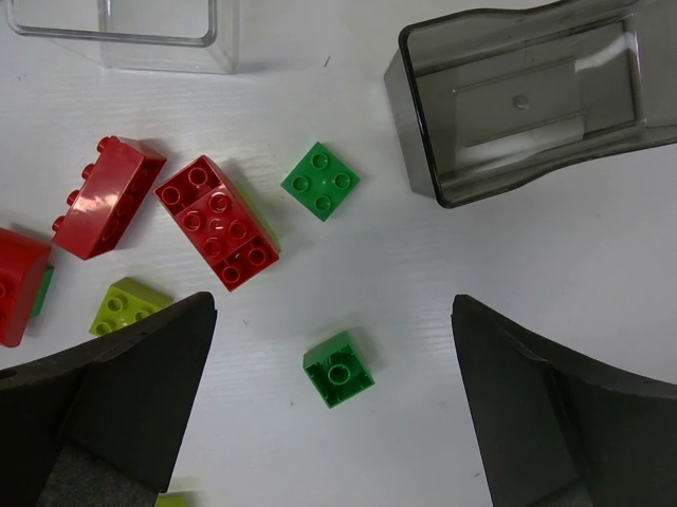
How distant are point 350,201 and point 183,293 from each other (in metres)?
0.115

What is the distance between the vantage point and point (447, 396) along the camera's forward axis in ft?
0.909

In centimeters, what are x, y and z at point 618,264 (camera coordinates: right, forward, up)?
(17.7, 27.0, -0.9)

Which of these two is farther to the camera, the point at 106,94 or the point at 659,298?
the point at 659,298

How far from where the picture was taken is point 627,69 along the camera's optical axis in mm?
247

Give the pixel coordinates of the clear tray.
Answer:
[159,52]

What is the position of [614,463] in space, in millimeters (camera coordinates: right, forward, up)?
(39, 60, -31)

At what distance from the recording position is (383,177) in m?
0.247

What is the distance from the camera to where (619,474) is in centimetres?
6.1

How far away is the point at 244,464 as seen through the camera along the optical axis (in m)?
0.274

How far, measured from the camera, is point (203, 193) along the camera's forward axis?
0.682ft

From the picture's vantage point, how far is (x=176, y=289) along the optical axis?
0.817 ft

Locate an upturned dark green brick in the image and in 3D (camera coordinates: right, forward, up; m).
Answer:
(339, 371), at (-0.005, 0.251, -0.073)

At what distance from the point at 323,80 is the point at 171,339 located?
0.569 ft

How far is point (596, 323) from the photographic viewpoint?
10.88 inches

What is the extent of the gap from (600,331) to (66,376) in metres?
0.302

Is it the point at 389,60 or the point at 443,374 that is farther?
the point at 443,374

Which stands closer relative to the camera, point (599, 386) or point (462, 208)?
point (599, 386)

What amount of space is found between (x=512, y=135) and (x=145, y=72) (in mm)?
213
